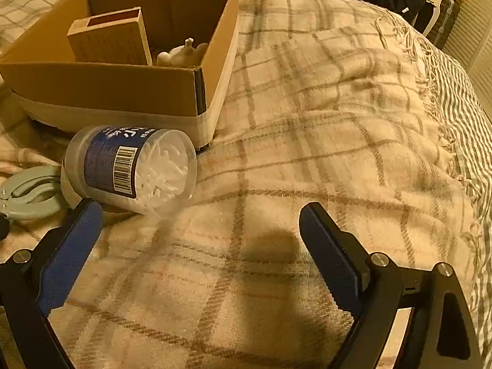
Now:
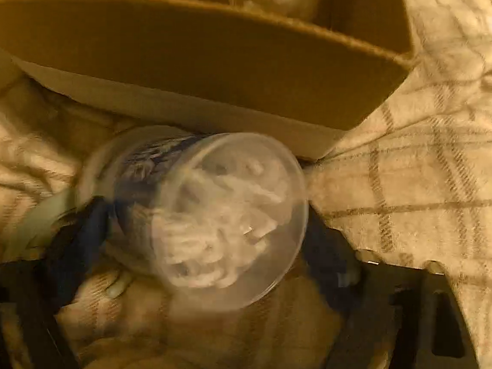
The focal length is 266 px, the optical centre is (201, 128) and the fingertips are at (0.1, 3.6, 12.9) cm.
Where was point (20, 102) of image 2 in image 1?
[24, 134]
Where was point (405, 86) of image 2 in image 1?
[267, 100]
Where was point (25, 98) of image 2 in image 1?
[27, 131]
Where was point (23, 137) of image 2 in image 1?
[28, 148]
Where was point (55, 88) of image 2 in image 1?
[47, 121]
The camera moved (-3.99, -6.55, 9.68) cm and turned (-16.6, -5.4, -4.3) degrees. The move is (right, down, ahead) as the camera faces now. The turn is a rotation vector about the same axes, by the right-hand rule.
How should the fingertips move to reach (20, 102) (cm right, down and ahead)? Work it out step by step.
Same point in image 1: (24, 134)
Lens distortion: significant, but it mostly cancels in the depth
Corrected for the turn = (24, 134) rotated by (16.6, 5.4, 4.3) degrees = (55, 45)
Shift in y = 45 - 102 = -57 px
Pixels from centre = 45 - 128 = -83 px
Depth = (focal length × move down - pixels from centre × move ahead) / shift = (266 × (-6.55) - (-83) × 9.68) / (-57) = (-1742.3 - (-803.44)) / (-57) = -938.86 / (-57) = 16.5 cm
Right of the camera ≈ -13.6 cm
Down from the camera ≈ -1.9 cm
From the fingertips = (right, down, depth) - fingertips = (-13.6, -1.9, 16.5) - (0.1, 3.6, 12.9) = (-13.7, -5.5, 3.6) cm
Would the fingertips close on that exact spot? no
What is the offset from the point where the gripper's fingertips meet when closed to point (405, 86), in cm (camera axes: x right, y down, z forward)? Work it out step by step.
Same point in image 1: (267, 100)
Lens distortion: too large to triangulate
Estimated depth ≈ 14.1 cm
Right of the camera ≈ 14.0 cm
Down from the camera ≈ -2.9 cm
From the fingertips = (right, down, depth) - fingertips = (14.0, -2.9, 14.1) - (0.1, 3.6, 12.9) = (13.9, -6.5, 1.2) cm
Would the fingertips close on that exact spot? no
